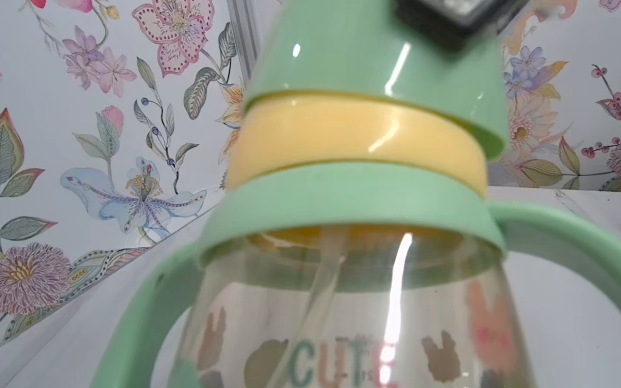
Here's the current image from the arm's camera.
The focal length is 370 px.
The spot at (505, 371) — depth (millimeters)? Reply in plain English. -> Relative to the camera, the spot at (505, 371) sits at a depth of 57 millimeters.
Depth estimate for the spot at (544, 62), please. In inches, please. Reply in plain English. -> In camera coordinates, the spot at (544, 62) has a depth of 20.6 inches.
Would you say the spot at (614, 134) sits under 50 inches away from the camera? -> yes
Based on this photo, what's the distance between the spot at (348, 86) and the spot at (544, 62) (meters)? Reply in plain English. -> The spot at (348, 86) and the spot at (544, 62) sit about 0.604 meters from each other.
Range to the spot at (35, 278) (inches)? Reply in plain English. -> The camera sees the spot at (35, 278) at a depth of 20.9 inches.
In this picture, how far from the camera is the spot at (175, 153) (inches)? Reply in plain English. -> The spot at (175, 153) lies at roughly 27.5 inches from the camera.
